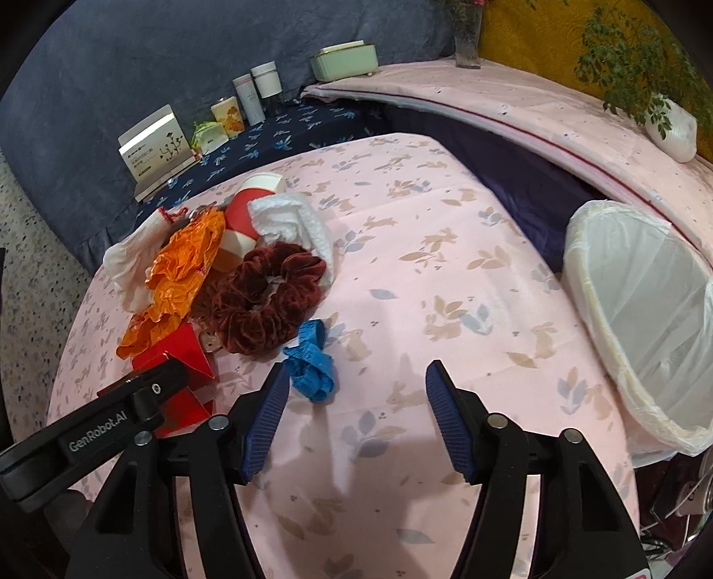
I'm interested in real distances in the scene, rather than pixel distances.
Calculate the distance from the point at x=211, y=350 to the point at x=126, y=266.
approx. 4.2 in
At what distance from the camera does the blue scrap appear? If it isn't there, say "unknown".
approx. 5.8 in
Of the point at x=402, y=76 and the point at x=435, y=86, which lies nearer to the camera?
the point at x=435, y=86
